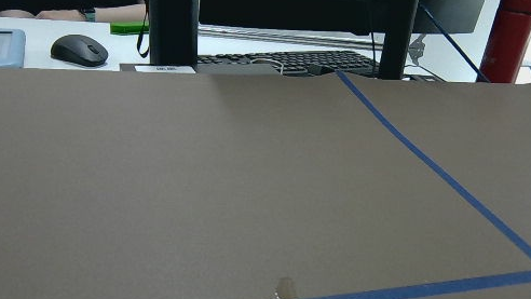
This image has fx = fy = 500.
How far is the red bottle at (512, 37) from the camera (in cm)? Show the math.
Real size ≈ 6.1 cm
Edges: (490, 30), (528, 42)
Apparent size = √((528 - 490)² + (42 - 30)²) = 40 px
Depth = focal length · real size / apparent size = 500 · 6.1 / 40 = 76.2 cm
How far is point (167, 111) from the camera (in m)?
0.474
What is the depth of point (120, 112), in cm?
45.7
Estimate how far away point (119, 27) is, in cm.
106.8
